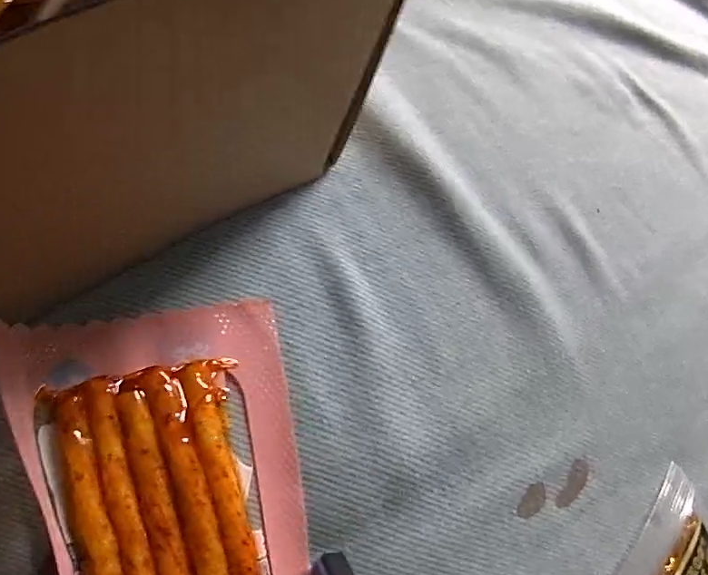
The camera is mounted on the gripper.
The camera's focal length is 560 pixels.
> distance from camera to pixel (298, 562)? (in cm)
10.4
> distance camera pixel (366, 520)
(in cm)
11.2
> Work out how far pixel (467, 364) is from the camera's viewpoint. (in cm)
13.5
